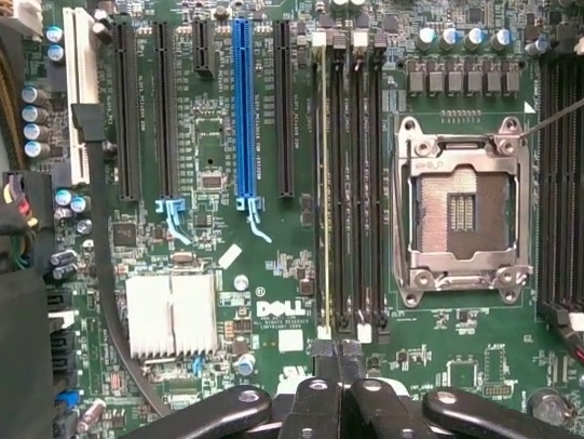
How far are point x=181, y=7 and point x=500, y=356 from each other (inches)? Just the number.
10.2

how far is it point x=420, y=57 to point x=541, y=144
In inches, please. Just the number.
3.2

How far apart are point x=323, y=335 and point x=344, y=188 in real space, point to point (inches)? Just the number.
3.1

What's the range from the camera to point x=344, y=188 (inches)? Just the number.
8.9

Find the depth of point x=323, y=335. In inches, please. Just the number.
8.9

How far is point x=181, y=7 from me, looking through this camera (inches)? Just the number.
8.8

